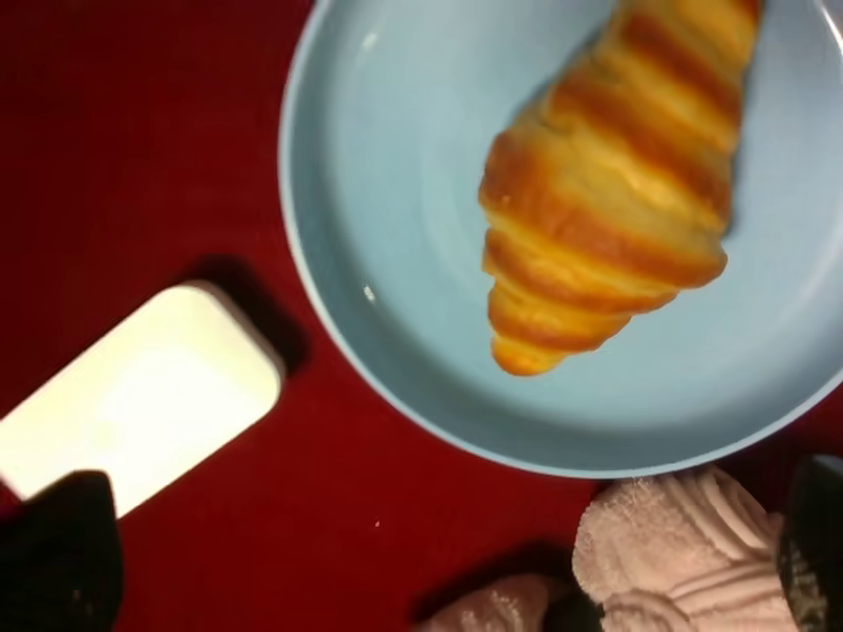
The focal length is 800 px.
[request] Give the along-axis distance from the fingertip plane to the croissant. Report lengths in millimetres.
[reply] The remaining forward travel before the fingers are even with the croissant is 112 millimetres.
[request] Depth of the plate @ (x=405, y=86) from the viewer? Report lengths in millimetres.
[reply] The estimated depth of the plate from the camera is 280 millimetres.
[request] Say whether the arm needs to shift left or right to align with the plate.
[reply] The plate is positioned to the gripper's left.
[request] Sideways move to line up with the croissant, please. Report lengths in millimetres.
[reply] The left/right displacement of the croissant relative to the tool tip is 46 millimetres to the right.
